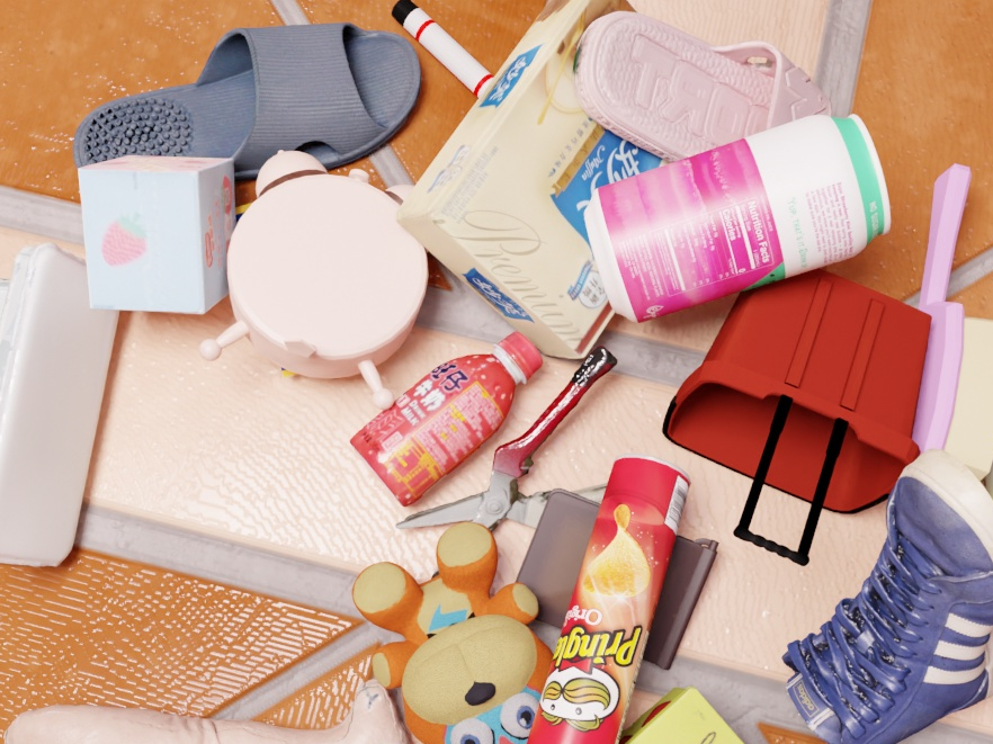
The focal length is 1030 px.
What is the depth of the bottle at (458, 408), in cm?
69.8
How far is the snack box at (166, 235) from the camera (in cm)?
69.6
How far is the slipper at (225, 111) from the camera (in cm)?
74.1
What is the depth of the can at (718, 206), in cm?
63.0
